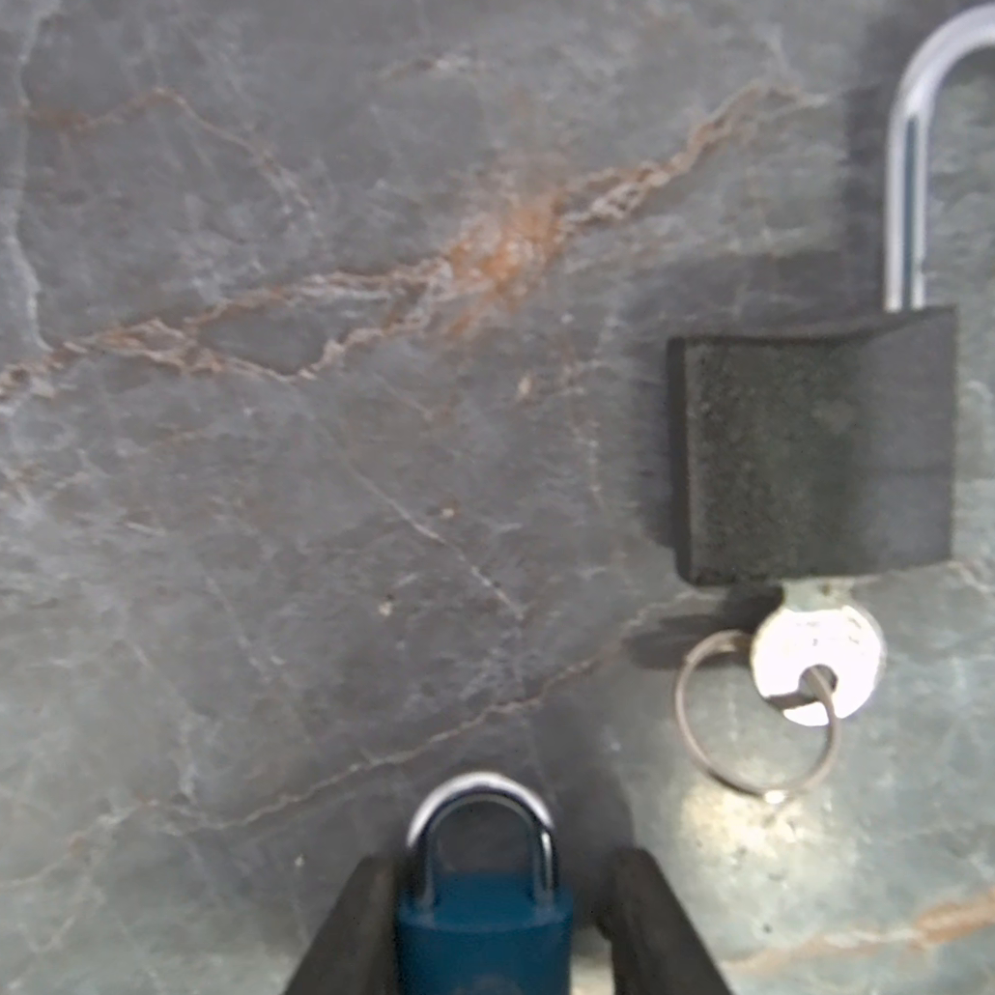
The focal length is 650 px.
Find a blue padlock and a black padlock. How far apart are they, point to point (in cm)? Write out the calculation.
Blue padlock: at (483, 926), depth ≈ 8.6 cm
Black padlock: at (811, 415), depth ≈ 7.3 cm
Difference across the image ≈ 7.2 cm
Depth difference = 8.6 − 7.3 = 1.3 cm
Straight-line distance = √(difference across the image² + depth difference²) = √(7.2² + 1.3²) = 7.3 cm
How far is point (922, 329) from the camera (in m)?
0.073
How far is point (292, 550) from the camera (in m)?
0.090
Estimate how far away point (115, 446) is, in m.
0.089
